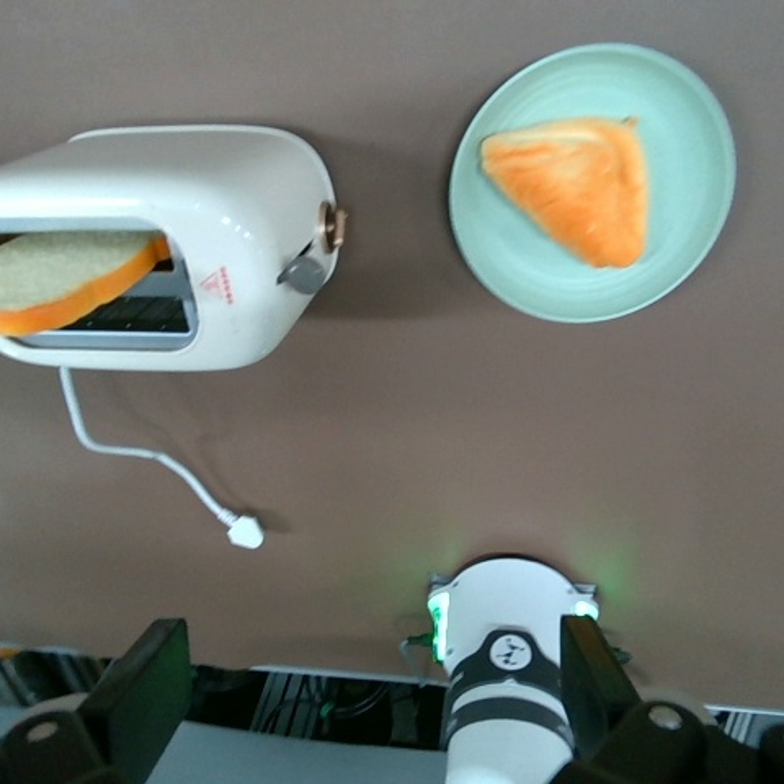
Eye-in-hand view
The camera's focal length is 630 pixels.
How far is the knob at (306, 273) displaced sideways from the gripper fingers? Answer: Roughly 2.4 inches left for the knob at (306, 273).
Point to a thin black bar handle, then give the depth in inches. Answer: I can't see the thin black bar handle here.
